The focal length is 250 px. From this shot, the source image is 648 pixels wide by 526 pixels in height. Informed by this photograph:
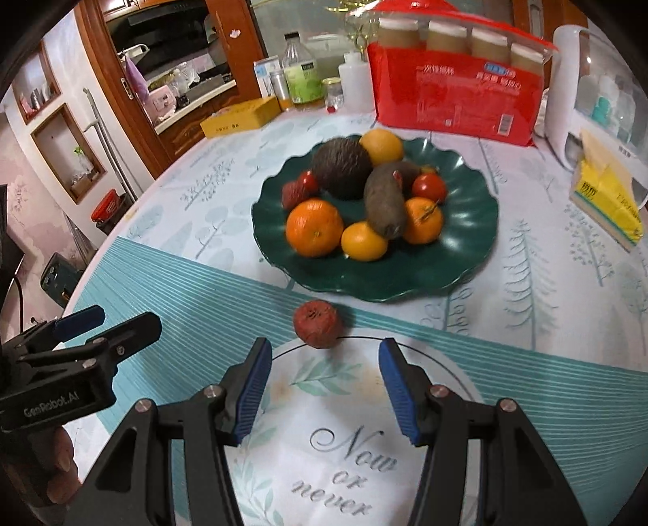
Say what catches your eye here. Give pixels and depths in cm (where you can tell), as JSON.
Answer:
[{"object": "long brown tuber", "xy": [383, 198], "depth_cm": 16.2}, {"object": "brown spiky fruit", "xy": [342, 167], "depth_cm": 20.5}, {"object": "yellow box", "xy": [239, 117], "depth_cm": 43.4}, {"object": "small rough red fruit", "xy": [317, 323], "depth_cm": 15.5}, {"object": "dark green scalloped plate", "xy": [465, 259], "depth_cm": 16.7}, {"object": "white appliance", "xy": [599, 101]}]

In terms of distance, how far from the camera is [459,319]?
0.163m

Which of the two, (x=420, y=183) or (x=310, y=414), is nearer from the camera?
(x=310, y=414)

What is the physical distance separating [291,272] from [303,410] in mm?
99

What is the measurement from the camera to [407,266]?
0.620 feet

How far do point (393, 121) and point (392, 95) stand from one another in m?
0.050

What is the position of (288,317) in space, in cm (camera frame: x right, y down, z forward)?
(-2.9, 3.1, 19.1)

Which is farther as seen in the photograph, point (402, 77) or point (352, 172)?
point (402, 77)

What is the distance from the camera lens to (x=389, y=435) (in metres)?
0.130

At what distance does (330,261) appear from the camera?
204 mm

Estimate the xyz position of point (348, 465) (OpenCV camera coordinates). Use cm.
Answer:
(1.5, 11.9, 12.4)

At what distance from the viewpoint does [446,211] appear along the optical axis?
0.214 m

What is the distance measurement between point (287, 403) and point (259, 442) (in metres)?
0.036

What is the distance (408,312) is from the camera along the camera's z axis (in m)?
0.175

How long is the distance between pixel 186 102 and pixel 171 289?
4.782 feet

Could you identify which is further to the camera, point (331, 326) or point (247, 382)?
point (331, 326)

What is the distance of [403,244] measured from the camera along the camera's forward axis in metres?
0.203

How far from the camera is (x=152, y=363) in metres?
0.187
